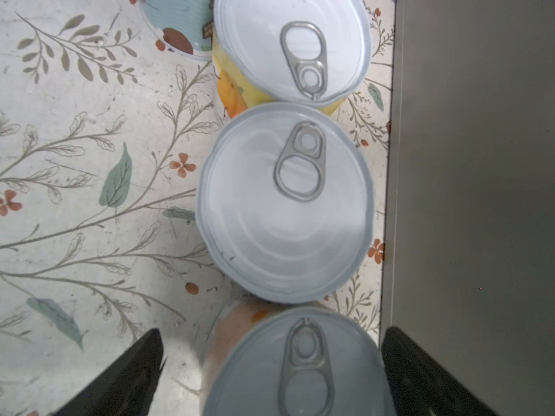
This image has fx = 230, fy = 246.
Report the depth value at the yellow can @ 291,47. Maybe 10.4cm.
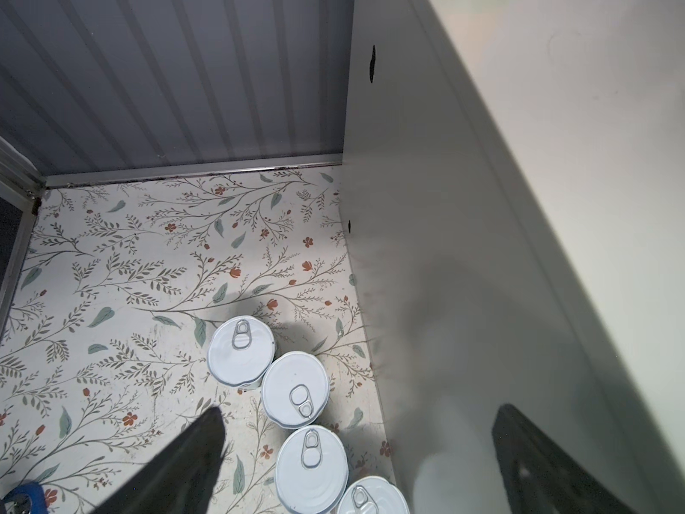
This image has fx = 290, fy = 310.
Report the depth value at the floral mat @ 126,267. Maybe 43.7cm.
